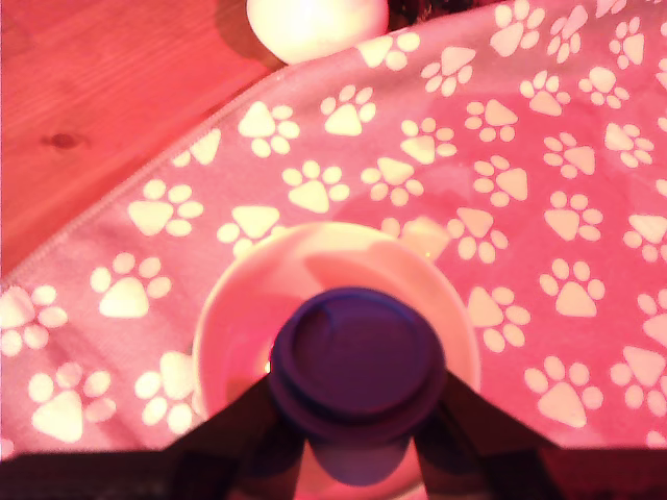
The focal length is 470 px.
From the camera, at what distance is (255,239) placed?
231mm

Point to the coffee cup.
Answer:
[224, 313]

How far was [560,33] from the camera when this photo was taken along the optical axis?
27.8 cm

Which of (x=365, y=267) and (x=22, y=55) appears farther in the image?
(x=22, y=55)

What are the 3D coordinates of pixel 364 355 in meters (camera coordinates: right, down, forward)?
(0.005, 0.019, 0.086)

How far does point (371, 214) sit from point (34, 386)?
0.167 m

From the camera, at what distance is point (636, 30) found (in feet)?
1.015

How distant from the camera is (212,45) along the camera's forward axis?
11.27 inches

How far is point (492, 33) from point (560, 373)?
18.1 centimetres

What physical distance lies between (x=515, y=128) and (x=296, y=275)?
18.7 cm

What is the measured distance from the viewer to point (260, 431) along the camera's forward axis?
83 mm

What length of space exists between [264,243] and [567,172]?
0.203 metres

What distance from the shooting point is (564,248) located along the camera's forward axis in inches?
9.76

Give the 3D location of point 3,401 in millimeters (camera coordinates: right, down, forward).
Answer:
(-133, 59, 188)

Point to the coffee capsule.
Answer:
(356, 360)

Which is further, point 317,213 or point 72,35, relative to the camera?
point 72,35

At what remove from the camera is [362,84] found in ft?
0.835

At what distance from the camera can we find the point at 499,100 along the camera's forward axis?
0.944 feet

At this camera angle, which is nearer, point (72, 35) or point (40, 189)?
point (40, 189)
